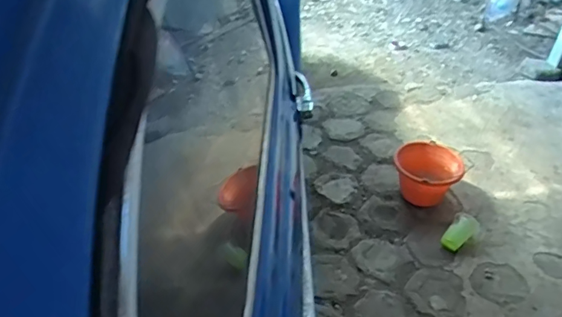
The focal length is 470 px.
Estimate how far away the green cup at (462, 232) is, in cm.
166.2
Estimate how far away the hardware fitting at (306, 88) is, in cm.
96.4
